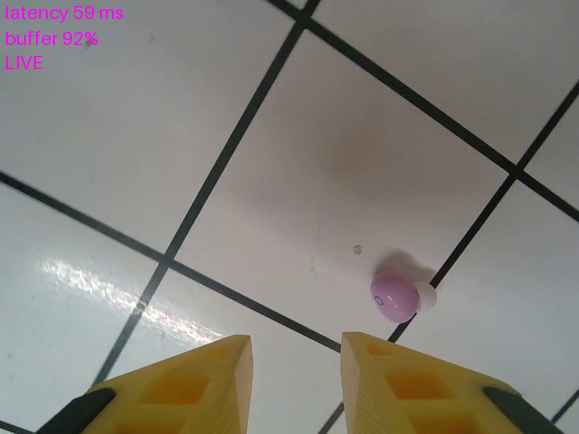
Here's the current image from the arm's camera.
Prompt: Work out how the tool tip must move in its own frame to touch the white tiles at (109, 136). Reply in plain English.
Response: That's 6.5 centimetres to the left, 4.3 centimetres up and 5.6 centimetres forward.

